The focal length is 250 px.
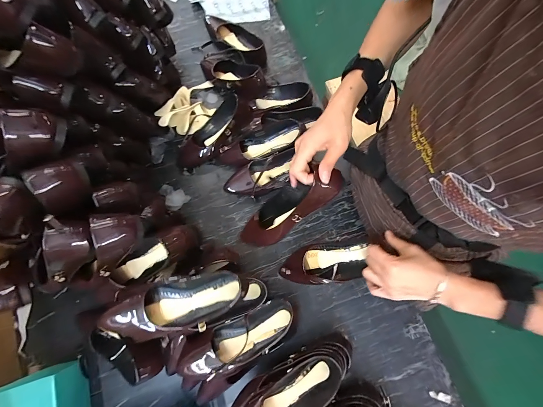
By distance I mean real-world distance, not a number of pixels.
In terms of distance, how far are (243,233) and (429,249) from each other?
13.17 inches

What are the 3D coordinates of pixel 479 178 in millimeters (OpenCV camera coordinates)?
(182, -22, 221)

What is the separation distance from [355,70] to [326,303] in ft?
1.60

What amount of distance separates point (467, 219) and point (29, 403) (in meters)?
0.77

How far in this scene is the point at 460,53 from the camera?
0.21 m

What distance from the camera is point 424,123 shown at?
261 mm

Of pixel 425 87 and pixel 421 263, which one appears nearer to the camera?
pixel 425 87

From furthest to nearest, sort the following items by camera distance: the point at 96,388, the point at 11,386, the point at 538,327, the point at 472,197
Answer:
1. the point at 96,388
2. the point at 11,386
3. the point at 538,327
4. the point at 472,197

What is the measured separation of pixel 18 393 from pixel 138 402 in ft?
0.70

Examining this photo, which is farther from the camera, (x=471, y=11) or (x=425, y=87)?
(x=425, y=87)

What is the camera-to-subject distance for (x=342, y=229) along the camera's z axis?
63.9 centimetres

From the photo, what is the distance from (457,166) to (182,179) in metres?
0.60

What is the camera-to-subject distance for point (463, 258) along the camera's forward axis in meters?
0.41

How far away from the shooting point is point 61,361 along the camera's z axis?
563mm

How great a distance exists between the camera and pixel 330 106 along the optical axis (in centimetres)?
35.6

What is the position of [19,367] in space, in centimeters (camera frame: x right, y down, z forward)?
(-55.1, 35.8, 55.0)

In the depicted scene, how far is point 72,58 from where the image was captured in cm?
38.3

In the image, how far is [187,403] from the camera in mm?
532

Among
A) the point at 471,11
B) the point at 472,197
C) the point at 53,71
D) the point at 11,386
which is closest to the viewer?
the point at 471,11

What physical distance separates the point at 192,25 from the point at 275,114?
431 mm

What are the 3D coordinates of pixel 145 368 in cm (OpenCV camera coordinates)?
(-24.2, 31.8, 48.5)

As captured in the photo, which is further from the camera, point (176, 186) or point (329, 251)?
point (176, 186)

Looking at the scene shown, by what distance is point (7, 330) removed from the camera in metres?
0.56
